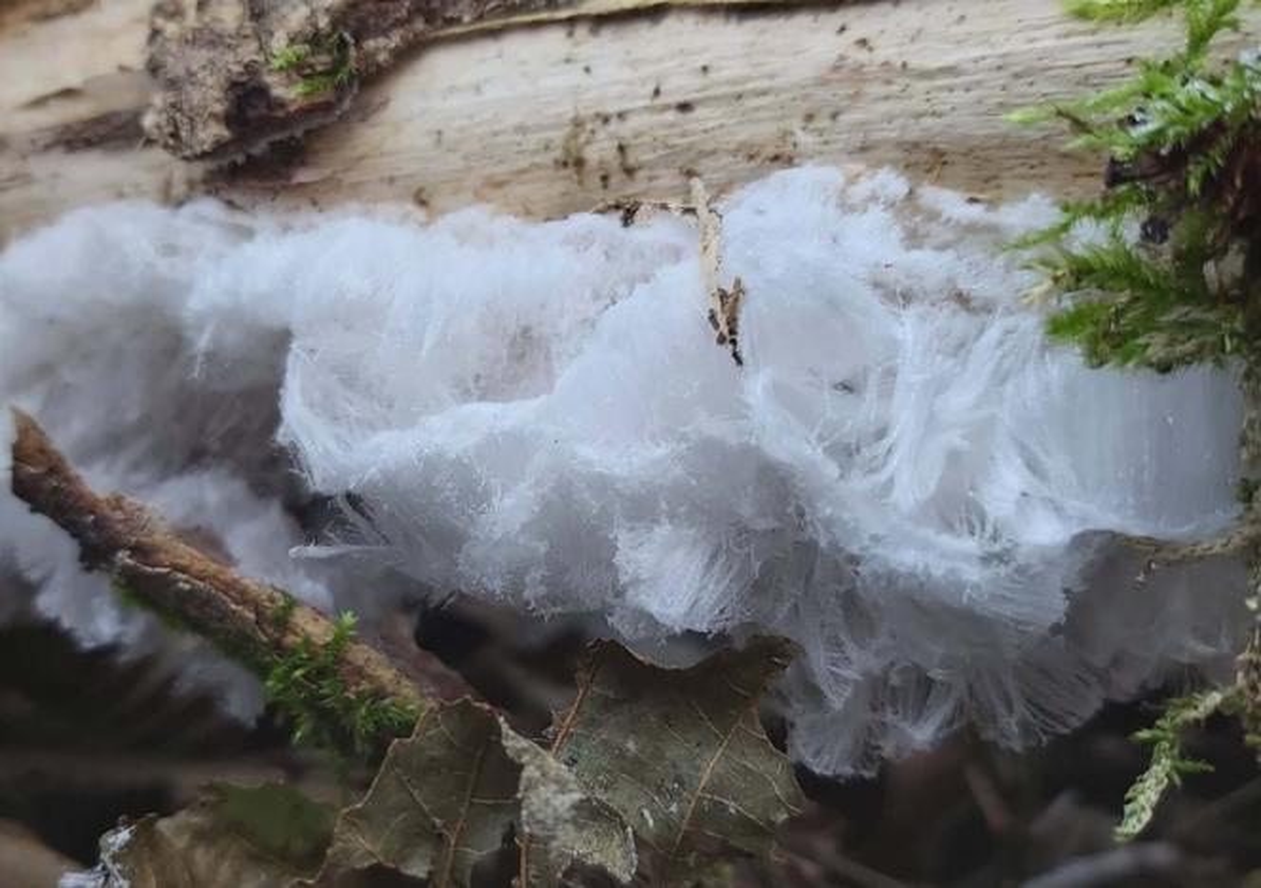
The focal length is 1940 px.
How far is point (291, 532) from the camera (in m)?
0.228
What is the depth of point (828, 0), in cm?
20.3
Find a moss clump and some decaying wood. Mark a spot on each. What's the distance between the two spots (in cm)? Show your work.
Moss clump: pixel (331, 697), depth ~ 21.5 cm
Decaying wood: pixel (185, 573), depth ~ 21.5 cm
Difference in the image plane ~ 2.1 cm
Depth difference = 21.5 - 21.5 = 0.0 cm
Total distance = sqrt(difference in the image plane**2 + depth difference**2) = sqrt(2.1**2 + 0.0**2) = 2.1 cm
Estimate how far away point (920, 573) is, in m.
0.188
